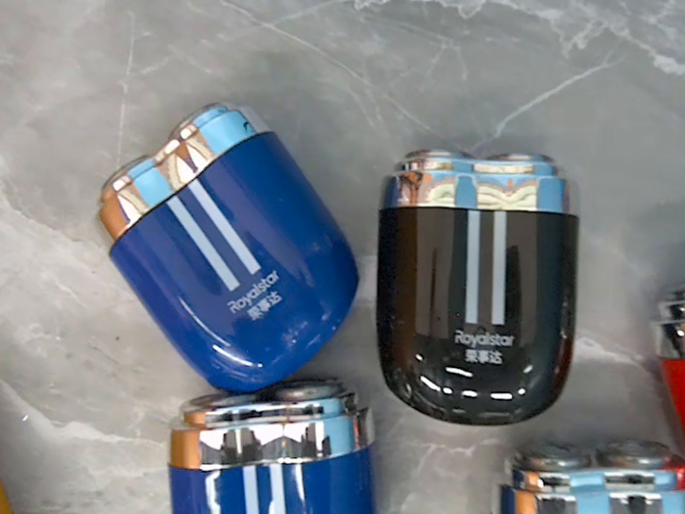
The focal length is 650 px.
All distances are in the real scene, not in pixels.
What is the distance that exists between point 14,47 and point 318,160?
0.104 metres

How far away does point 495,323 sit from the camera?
168 mm

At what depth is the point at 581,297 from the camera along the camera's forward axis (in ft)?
0.649

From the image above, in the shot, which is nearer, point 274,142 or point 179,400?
point 274,142

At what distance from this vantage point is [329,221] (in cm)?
18.2

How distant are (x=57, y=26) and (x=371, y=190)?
0.114 metres

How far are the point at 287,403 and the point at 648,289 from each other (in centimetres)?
11.7

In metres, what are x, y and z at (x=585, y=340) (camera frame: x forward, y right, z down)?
(0.197, 0.077, 0.024)

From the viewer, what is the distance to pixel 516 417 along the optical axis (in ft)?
0.561

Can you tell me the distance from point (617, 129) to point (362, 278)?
0.093m

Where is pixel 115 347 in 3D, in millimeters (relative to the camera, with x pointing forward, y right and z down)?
(207, -70, 26)

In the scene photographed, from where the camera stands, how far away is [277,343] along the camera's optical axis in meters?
0.174

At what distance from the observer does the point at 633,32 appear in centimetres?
20.3

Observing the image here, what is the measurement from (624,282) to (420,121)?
0.081 m

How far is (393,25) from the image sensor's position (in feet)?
0.687

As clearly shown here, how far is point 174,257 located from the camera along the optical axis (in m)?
0.174

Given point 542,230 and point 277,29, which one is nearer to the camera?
point 542,230

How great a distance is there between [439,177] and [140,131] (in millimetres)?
100

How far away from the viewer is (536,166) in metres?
0.171

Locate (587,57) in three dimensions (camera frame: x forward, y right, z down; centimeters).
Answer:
(20.4, 8.0, -6.0)
